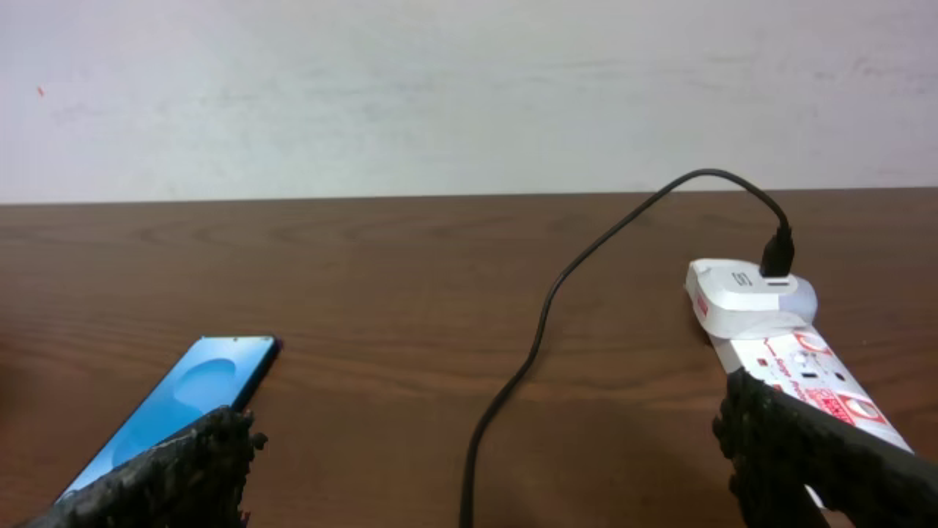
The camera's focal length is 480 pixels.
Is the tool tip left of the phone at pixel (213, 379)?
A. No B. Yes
A.
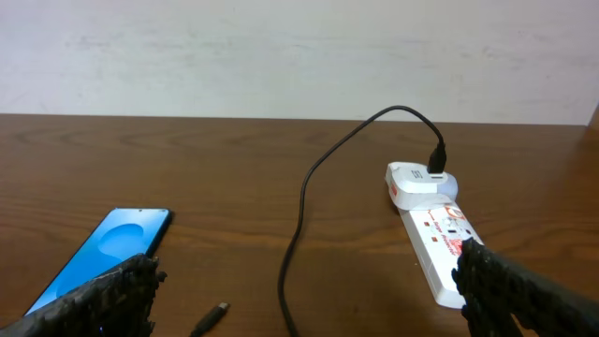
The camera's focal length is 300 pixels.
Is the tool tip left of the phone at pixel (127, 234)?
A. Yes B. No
B.
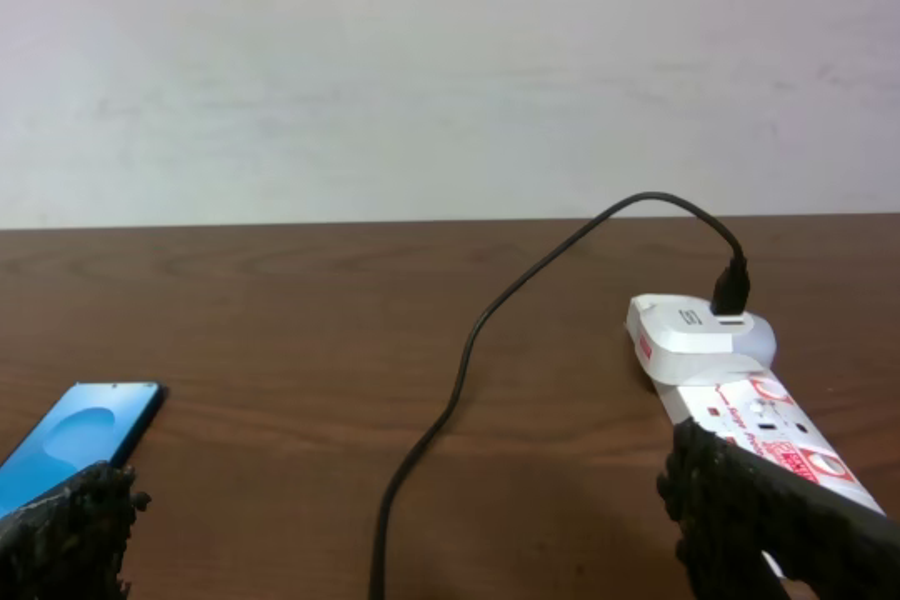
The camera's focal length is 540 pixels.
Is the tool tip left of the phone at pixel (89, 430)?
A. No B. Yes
A.
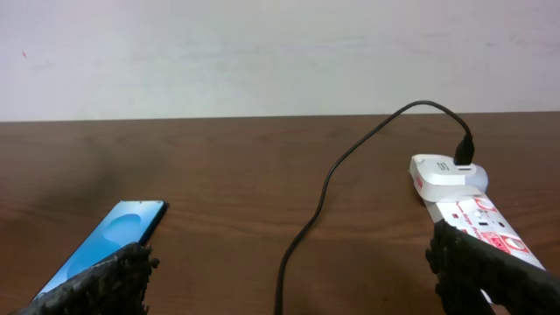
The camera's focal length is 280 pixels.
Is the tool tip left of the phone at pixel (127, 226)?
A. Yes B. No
B.
